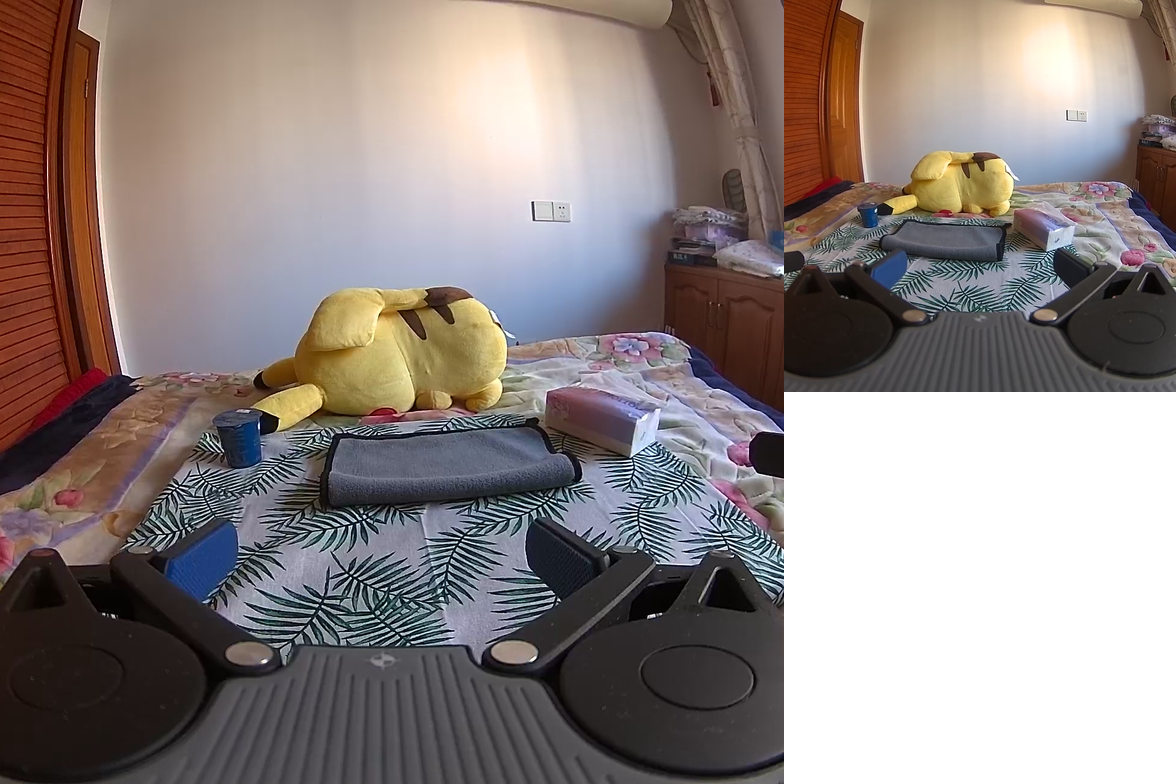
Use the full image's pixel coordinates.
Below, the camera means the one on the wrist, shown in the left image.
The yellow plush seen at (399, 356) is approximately 21 centimeters in width.
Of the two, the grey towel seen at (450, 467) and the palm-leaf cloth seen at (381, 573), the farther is the grey towel.
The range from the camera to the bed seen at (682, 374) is 88 centimeters.
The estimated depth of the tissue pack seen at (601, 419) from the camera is 56 centimeters.
